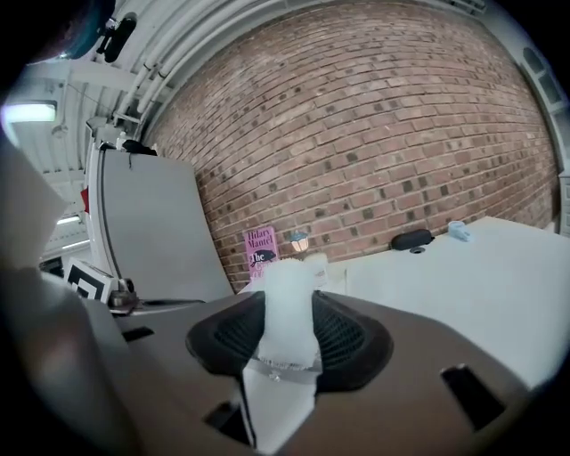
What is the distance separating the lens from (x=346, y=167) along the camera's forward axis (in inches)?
19.10

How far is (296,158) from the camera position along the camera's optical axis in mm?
542

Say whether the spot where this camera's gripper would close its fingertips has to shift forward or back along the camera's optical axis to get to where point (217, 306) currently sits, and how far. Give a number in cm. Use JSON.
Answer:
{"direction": "back", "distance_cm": 4.3}

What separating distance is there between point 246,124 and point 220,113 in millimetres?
249

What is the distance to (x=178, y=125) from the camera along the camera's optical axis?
0.769 metres

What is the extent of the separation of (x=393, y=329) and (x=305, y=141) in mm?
626

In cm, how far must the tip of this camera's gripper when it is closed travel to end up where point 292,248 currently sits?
52.4

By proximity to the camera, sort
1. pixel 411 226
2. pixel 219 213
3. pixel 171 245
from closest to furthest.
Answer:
pixel 411 226
pixel 171 245
pixel 219 213

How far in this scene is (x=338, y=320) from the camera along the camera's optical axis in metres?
0.063

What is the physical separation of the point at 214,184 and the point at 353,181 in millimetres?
735

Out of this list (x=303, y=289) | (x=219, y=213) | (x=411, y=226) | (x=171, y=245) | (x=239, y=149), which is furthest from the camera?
(x=219, y=213)

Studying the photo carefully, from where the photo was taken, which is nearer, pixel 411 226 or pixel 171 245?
pixel 411 226

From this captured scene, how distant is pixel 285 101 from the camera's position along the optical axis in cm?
50.1

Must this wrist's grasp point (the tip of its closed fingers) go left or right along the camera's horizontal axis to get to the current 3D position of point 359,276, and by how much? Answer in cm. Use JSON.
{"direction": "right", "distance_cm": 24.5}

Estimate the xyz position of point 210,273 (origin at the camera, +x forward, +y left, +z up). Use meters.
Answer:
(0.640, 0.411, -0.252)

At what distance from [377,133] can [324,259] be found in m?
0.539

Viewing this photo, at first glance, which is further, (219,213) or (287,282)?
(219,213)

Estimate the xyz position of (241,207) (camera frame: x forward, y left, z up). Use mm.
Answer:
(682, 241, 98)

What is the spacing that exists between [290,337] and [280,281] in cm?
4.3

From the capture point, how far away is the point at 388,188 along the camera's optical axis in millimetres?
442

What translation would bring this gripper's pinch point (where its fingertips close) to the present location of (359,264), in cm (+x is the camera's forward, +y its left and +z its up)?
(36.4, -28.1, -9.4)

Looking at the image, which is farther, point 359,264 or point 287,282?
point 359,264

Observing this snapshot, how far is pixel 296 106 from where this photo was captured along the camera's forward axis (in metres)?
0.492

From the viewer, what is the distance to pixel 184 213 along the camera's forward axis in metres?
0.587

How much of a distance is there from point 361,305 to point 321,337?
3.9 cm

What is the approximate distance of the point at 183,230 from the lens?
1.834 feet

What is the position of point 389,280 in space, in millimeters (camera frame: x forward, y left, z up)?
(313, -288, -151)
